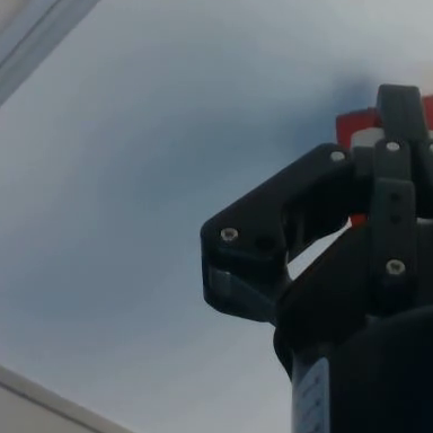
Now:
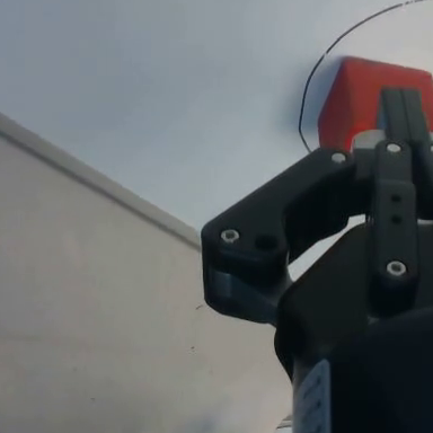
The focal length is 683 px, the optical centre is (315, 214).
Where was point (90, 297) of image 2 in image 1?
out of view
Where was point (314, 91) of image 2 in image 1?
hidden
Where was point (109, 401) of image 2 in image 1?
out of view
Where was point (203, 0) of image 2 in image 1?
hidden
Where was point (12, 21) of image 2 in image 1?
[86, 333]
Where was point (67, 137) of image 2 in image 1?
[131, 416]
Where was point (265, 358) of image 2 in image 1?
out of view
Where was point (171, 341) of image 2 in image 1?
out of view
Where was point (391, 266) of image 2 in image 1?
moved
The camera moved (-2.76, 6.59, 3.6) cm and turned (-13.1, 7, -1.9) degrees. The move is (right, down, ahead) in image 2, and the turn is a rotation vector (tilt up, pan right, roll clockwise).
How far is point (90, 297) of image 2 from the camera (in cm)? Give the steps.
In image 1: out of view, so can't triangulate
Depth by eye ≈ 54.3 cm
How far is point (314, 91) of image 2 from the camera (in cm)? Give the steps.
In image 1: hidden, so can't triangulate
Depth by eye ≈ 37.5 cm
